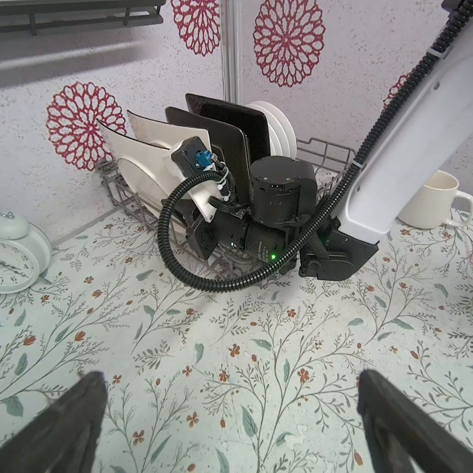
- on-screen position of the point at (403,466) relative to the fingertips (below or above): below
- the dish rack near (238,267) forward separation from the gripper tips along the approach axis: 35.0 cm
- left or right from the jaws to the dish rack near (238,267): right
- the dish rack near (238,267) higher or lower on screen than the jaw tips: higher
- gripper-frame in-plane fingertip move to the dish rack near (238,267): right 1.0 cm / down 18.2 cm
